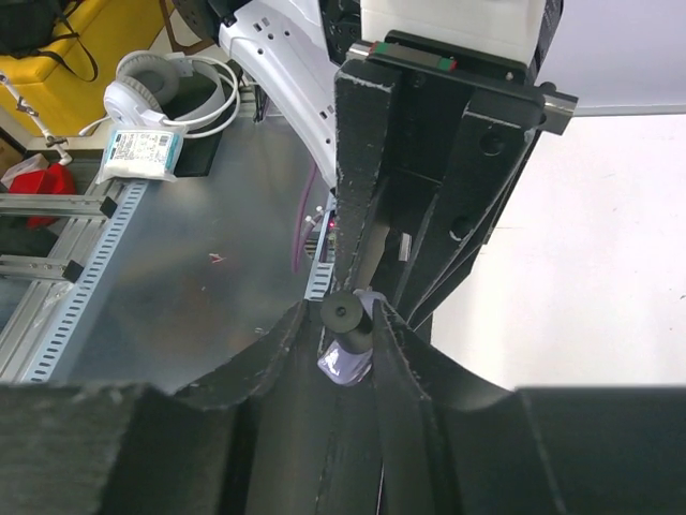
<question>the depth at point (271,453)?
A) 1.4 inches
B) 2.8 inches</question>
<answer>B</answer>
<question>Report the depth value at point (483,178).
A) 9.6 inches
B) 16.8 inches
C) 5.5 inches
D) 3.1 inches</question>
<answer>C</answer>
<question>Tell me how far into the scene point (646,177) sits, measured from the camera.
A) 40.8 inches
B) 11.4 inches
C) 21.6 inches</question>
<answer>C</answer>
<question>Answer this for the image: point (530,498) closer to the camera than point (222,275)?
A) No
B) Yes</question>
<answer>B</answer>
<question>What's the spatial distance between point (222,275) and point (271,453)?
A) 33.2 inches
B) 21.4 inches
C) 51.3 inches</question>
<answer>B</answer>
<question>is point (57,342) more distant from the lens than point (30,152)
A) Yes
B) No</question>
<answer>B</answer>
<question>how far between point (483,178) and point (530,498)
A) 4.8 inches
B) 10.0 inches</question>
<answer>A</answer>
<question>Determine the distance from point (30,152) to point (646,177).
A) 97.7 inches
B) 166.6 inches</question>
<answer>A</answer>
